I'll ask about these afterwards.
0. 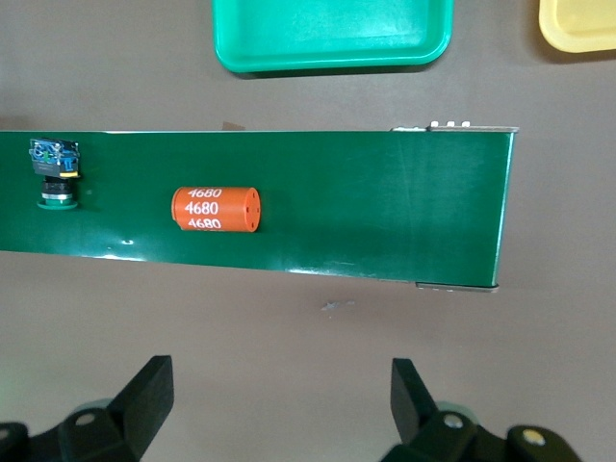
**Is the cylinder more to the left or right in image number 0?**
left

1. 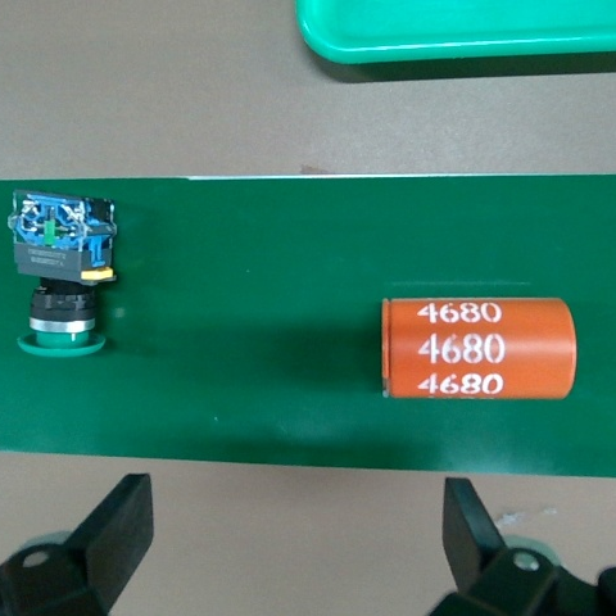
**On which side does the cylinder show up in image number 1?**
right

